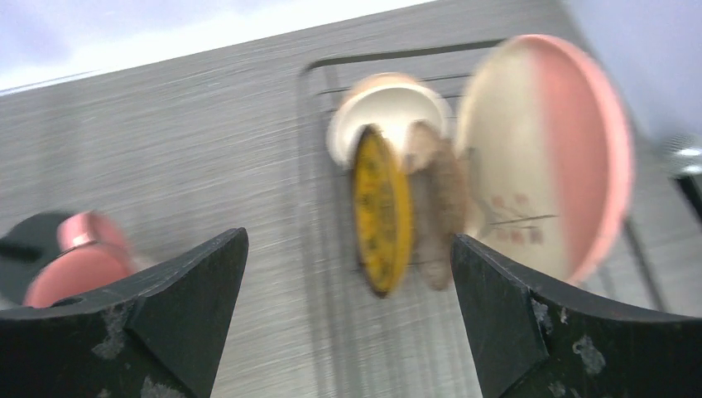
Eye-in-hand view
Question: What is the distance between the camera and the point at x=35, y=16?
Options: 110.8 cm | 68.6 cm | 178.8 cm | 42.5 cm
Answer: 42.5 cm

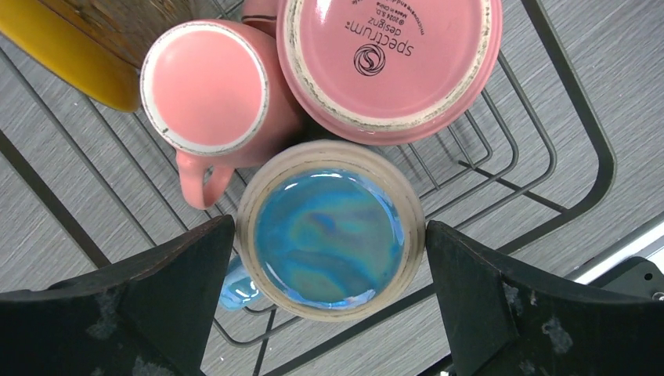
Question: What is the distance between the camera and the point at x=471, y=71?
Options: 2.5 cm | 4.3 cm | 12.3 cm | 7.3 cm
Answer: 12.3 cm

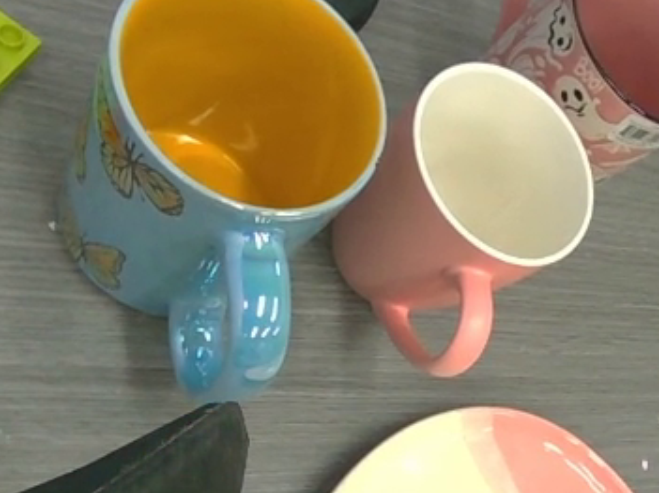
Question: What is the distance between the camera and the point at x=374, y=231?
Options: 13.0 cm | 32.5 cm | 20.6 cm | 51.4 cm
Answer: 32.5 cm

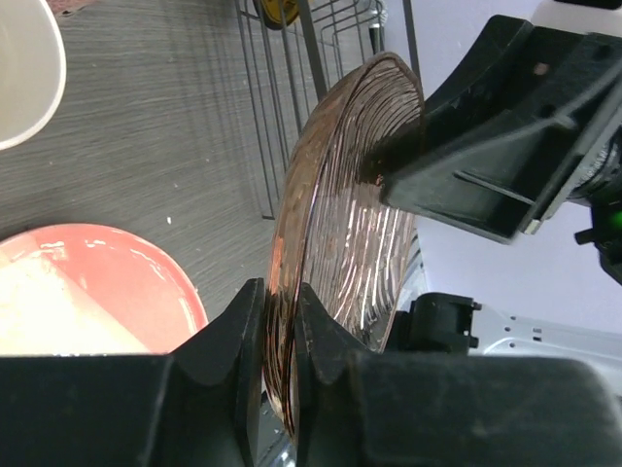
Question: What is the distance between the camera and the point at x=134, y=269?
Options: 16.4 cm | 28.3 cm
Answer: 28.3 cm

